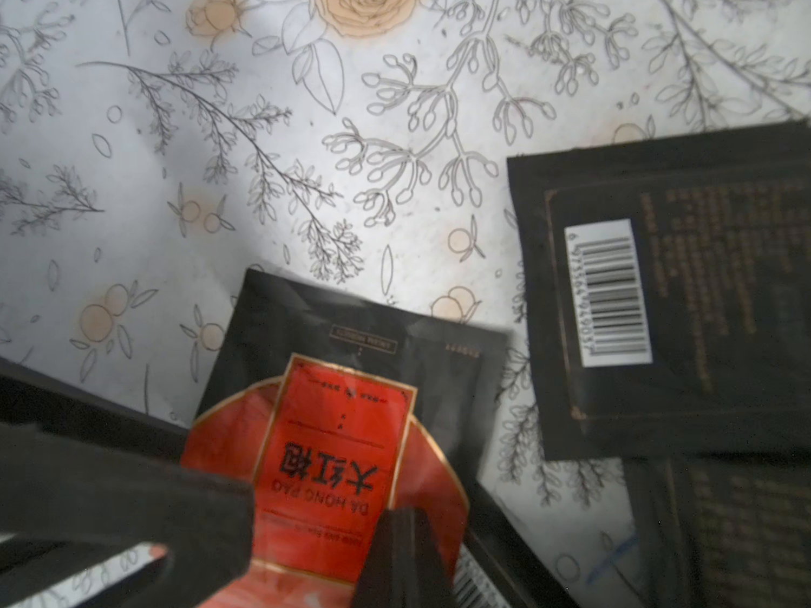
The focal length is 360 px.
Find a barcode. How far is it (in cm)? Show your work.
Location: (599, 245)
Edges: (597, 222), (617, 365)
Apparent span = sqrt((617 - 597)**2 + (365 - 222)**2) = 144 px
True span ~ 3.6 cm
Depth = focal length * true span / apparent span = 360 * 3.6 / 144 = 9.0 cm
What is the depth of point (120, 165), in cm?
12.7
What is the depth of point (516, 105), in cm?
11.0
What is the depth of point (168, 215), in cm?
12.2
